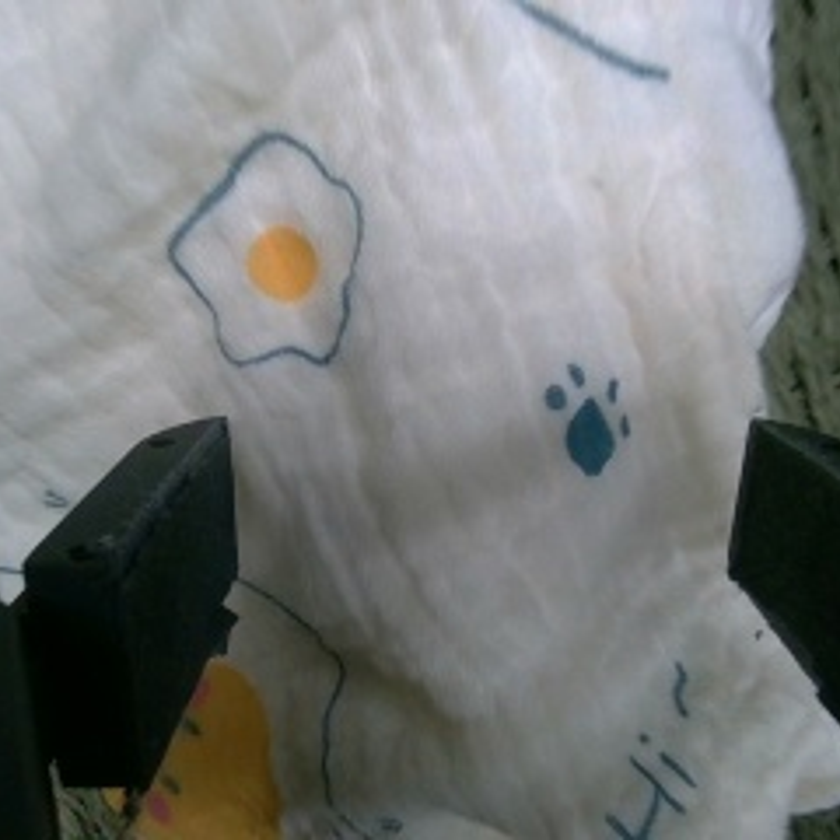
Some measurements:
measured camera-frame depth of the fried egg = 98 mm.
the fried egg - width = 24 mm.
